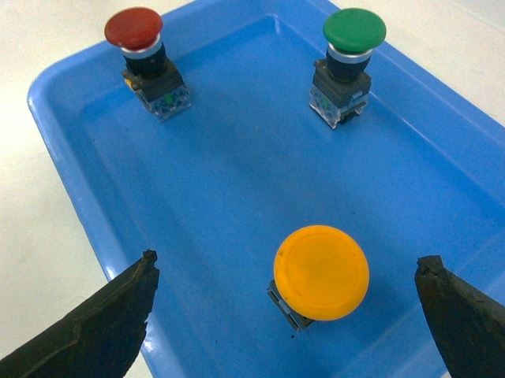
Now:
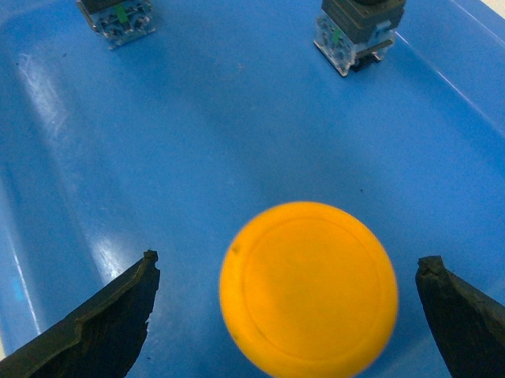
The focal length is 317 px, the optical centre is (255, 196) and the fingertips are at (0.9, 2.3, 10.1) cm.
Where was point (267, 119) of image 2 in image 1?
[280, 165]
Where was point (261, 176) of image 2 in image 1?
[280, 207]
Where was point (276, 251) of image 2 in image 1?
[302, 253]
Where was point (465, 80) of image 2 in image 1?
[422, 124]
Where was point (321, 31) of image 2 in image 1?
[314, 98]
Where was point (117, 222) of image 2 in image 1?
[182, 249]
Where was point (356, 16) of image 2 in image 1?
[337, 91]
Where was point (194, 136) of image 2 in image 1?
[229, 182]
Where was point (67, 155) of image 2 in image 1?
[139, 204]
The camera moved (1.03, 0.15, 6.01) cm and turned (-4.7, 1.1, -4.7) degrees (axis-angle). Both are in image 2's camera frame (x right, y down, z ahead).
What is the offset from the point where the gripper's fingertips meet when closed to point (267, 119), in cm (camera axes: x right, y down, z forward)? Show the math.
Same point in image 1: (280, 165)
Lens distortion: small
With the camera's turn undone = (280, 165) rotated by (4.7, -1.1, 4.7) degrees = (278, 141)
Disparity in y = 141 - 119 = 22 px
Pixels from centre = 141 - 196 = -55 px
Depth = (focal length * move down - pixels from centre * move ahead) / disparity = (317 * 0.15 - (-55) * 6.01) / 22 = (47.55 - (-330.55)) / 22 = 378.1 / 22 = 17.2 cm
Right of the camera = (x - centre x) * depth / focal length = (267 - 255) * 17.2 / 317 = 0.7 cm
Down from the camera = (y - centre y) * depth / focal length = (119 - 196) * 17.2 / 317 = -4.2 cm
Offset = (right, down, depth) - fingertips = (0.7, -4.2, 17.2) - (0.9, 2.3, 10.1) = (-0.2, -6.5, 7.1) cm
Between the fingers? no
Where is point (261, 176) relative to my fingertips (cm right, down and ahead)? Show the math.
Same point in image 1: (280, 207)
Lens distortion: small
With the camera's turn undone = (280, 207) rotated by (4.7, -1.1, 4.7) degrees = (274, 183)
Disparity in x = 274 - 261 = 13 px
Pixels from centre = 274 - 255 = 19 px
Depth = (focal length * move right - pixels from centre * move ahead) / disparity = (317 * 1.03 - 19 * 6.01) / 13 = (326.51 - 114.19) / 13 = 212.32 / 13 = 16.3 cm
Right of the camera = (x - centre x) * depth / focal length = (261 - 255) * 16.3 / 317 = 0.3 cm
Down from the camera = (y - centre y) * depth / focal length = (176 - 196) * 16.3 / 317 = -1.0 cm
Offset = (right, down, depth) - fingertips = (0.3, -1.0, 16.3) - (0.9, 2.3, 10.1) = (-0.6, -3.3, 6.2) cm
Between the fingers? no
